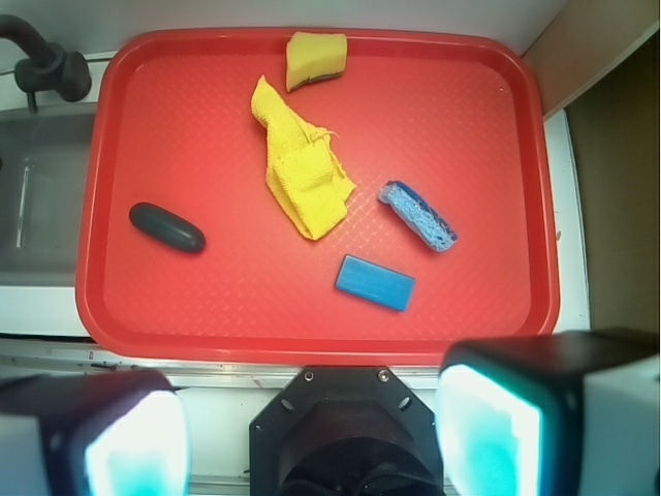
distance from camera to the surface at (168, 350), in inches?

10.8 inches.

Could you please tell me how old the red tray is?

I'm afraid I can't tell the tray's age from the photo.

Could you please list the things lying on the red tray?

Yellow cloth, yellow sponge, light blue sponge, blue block, dark grey rounded object

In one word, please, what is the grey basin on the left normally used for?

Washing

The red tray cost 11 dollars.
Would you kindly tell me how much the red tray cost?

The red tray cost 11 dollars.

